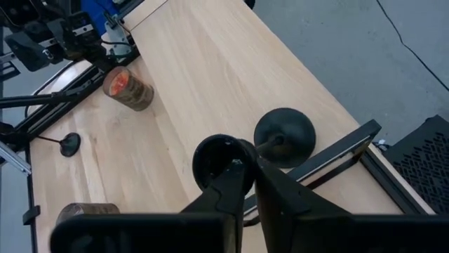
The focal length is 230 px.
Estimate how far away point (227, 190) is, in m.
0.070
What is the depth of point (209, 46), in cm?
35.6
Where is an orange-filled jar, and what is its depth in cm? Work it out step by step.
Pixel: (123, 87)
Edges: (119, 101), (136, 78)
Size in pixels = sqrt((136 - 119)^2 + (101 - 78)^2) = 29 px
Actual size: about 6.6 cm
Distance from the camera = focal length * actual size / size in pixels = 230 * 6.6 / 29 = 52.3 cm
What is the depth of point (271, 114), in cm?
27.3
